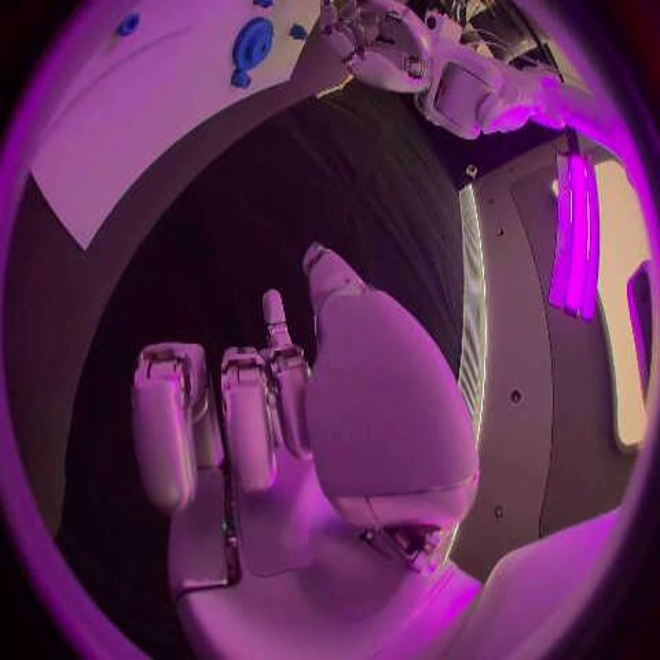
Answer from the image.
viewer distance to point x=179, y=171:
6.7 in.
